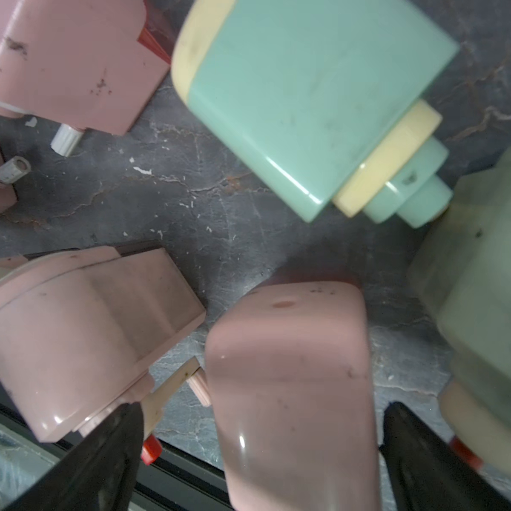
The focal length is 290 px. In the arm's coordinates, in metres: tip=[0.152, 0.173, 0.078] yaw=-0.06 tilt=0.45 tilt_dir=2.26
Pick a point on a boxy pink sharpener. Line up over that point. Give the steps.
Boxy pink sharpener: pixel (291, 376)
Going straight down, the gripper lands at: (262, 417)
Error right in the image ≈ 0.011 m
Error up in the image ≈ 0.019 m
Image right, in the arm's axes = (cos(yaw), sin(yaw)) = (cos(-0.06), sin(-0.06)) = (0.998, -0.060)
Image up, in the arm's axes = (-sin(yaw), cos(yaw)) = (0.060, 0.998)
Move = error right × image right + error up × image up = 0.011 × (0.998, -0.060) + 0.019 × (0.060, 0.998) = (0.012, 0.018) m
Target = tip + move = (0.152, 0.173) + (0.012, 0.018) = (0.164, 0.191) m
Length of the move = √(0.012² + 0.018²) = 0.022 m
Lined up to begin with (within 0.02 m)? 0.022 ≥ 0.02, so no
